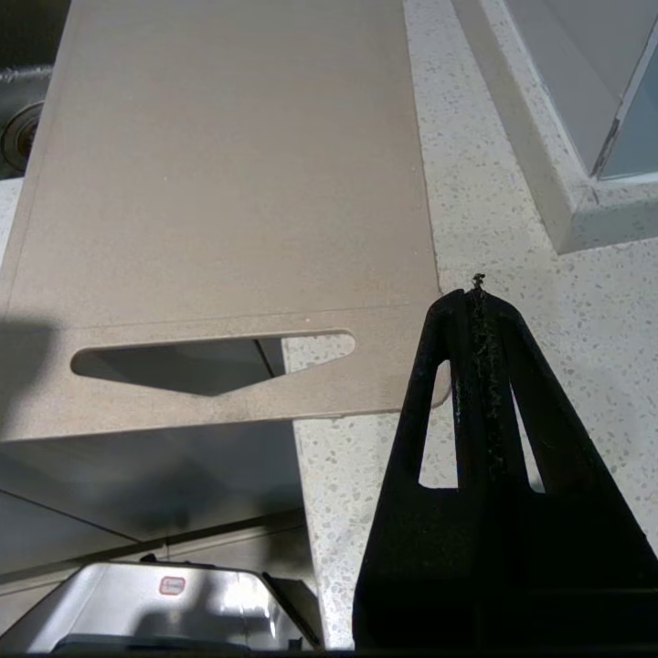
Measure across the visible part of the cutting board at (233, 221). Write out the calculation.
Physical size: about 24.9 cm
Endpoints: (14, 221), (429, 221)
Size in the image = 429 - 14 = 415 px
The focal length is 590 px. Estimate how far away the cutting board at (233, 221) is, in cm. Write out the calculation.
Depth = focal length * physical size / size in the image = 590 * 24.9 / 415 = 35.4 cm
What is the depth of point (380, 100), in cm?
40.4
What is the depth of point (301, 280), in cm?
33.9
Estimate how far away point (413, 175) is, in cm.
37.5
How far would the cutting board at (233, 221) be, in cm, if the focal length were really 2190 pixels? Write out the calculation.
Depth = focal length * physical size / size in the image = 2190 * 24.9 / 415 = 131.4 cm
